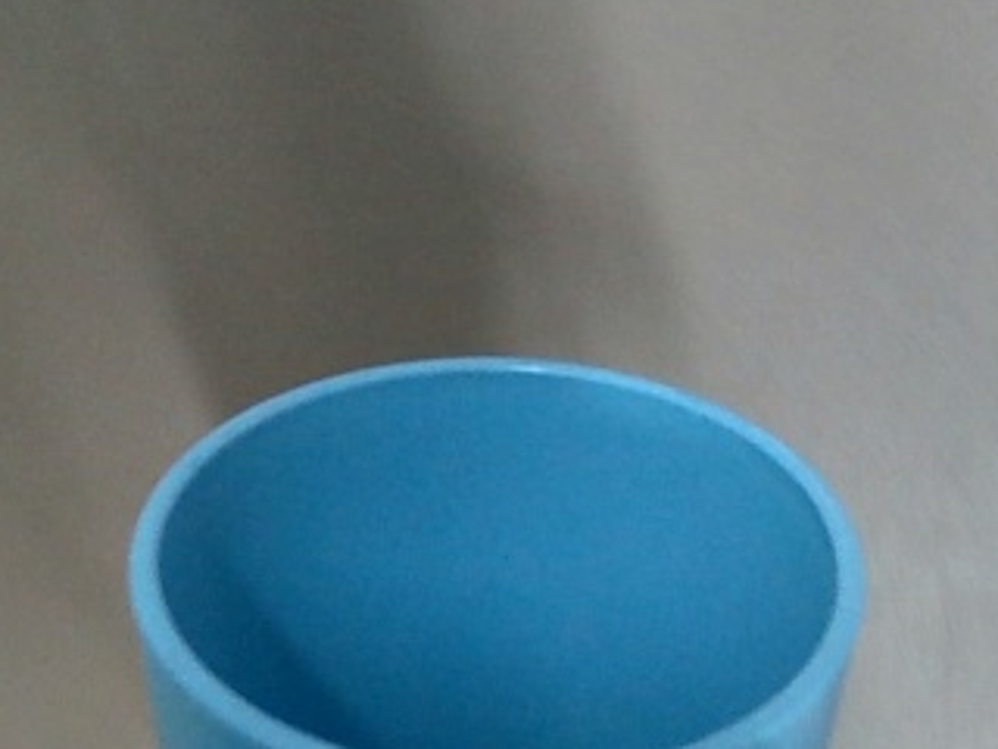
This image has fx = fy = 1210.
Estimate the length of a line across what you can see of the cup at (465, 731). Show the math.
True span: about 7.1 cm
Edges: (157, 731), (828, 731)
Apparent span = 828 - 157 = 671 px
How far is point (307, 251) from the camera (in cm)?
25.3
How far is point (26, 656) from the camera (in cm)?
27.8
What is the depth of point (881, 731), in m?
0.27
